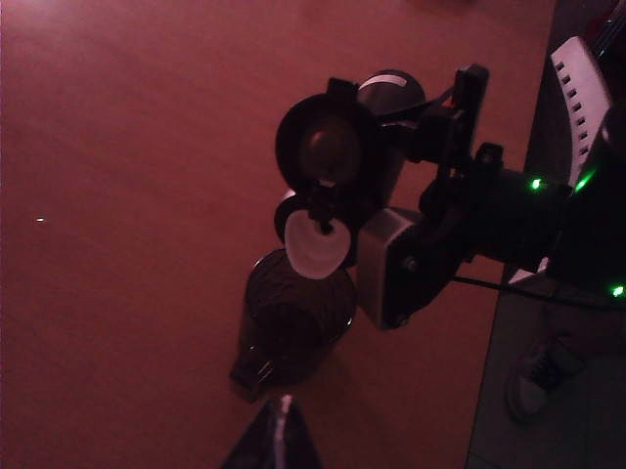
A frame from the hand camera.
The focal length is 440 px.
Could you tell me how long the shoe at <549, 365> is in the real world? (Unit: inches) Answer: 8.6 in
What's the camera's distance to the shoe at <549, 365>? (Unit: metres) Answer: 1.196 m
